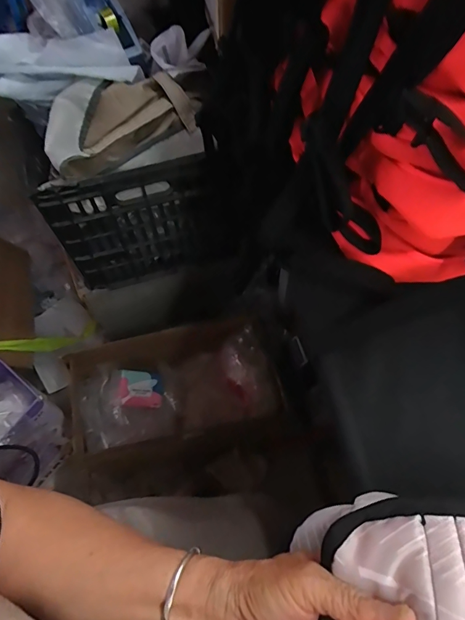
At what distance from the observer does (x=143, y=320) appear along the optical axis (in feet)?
3.183

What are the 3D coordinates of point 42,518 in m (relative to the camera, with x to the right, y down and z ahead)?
(-0.145, 0.159, 0.301)

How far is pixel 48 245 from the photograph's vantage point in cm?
126.2

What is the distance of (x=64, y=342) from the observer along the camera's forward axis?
3.524 ft

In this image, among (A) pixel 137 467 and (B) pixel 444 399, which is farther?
(A) pixel 137 467

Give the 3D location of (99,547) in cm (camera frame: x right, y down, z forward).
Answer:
(-9.7, 17.4, 28.9)

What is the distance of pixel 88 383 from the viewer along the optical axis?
3.191 feet

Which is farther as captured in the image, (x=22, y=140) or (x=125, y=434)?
(x=125, y=434)

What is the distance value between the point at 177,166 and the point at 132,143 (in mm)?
89

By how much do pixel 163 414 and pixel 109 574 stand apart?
2.398ft

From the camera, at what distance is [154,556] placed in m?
0.286

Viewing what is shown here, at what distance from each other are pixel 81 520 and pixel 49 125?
555 mm

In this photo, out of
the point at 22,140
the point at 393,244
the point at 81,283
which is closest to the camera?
the point at 393,244

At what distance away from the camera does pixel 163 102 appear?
0.650 metres

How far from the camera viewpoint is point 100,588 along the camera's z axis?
27.8 centimetres

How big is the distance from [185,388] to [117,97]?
2.098 feet

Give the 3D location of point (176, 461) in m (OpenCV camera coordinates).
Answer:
(-0.138, 0.371, 0.969)

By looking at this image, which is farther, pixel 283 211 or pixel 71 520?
pixel 283 211

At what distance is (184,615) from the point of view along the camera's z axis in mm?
264

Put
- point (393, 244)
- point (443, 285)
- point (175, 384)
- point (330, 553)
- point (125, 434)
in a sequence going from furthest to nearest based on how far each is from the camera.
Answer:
1. point (175, 384)
2. point (125, 434)
3. point (393, 244)
4. point (443, 285)
5. point (330, 553)

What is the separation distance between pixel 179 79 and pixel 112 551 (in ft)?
2.251

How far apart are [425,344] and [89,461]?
0.674 metres

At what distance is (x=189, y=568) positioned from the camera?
0.907ft
